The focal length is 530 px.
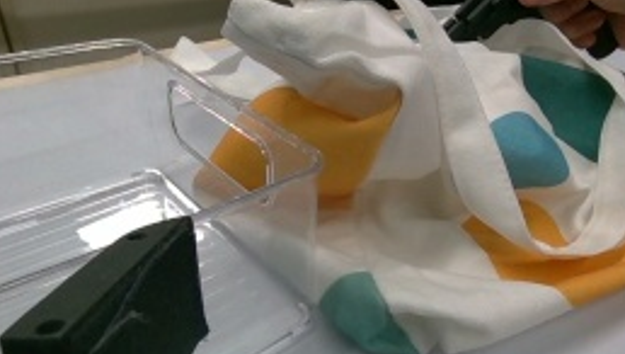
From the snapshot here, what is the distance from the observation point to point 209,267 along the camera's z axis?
17.2cm

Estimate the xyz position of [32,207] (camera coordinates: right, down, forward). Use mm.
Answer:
(-144, 16, 289)

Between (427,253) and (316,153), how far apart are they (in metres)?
0.08

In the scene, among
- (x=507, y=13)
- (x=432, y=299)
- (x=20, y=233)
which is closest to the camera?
(x=432, y=299)

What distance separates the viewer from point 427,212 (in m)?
0.23

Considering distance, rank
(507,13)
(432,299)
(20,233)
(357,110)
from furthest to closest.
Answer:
(507,13) > (20,233) > (357,110) > (432,299)

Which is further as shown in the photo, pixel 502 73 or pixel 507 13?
pixel 507 13

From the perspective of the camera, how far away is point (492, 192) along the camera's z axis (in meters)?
0.20

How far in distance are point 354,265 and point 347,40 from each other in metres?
0.09

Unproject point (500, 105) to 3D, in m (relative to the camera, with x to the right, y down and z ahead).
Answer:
(0.094, -0.036, 0.258)

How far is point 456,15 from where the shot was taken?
0.38m

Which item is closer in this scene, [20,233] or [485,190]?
[485,190]

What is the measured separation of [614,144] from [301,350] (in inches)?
7.58

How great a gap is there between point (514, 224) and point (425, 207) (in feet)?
0.15

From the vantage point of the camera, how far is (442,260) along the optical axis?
0.22 metres

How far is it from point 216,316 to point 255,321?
0.058ft

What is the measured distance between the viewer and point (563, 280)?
0.21m

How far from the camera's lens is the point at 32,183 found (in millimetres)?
308

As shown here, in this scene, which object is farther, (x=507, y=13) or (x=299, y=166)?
(x=507, y=13)

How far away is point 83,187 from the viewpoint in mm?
306

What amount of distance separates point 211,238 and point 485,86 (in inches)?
6.74

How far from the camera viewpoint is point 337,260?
20.2 centimetres

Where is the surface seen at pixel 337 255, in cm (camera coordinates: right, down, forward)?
(1.0, 3.1, 20.7)
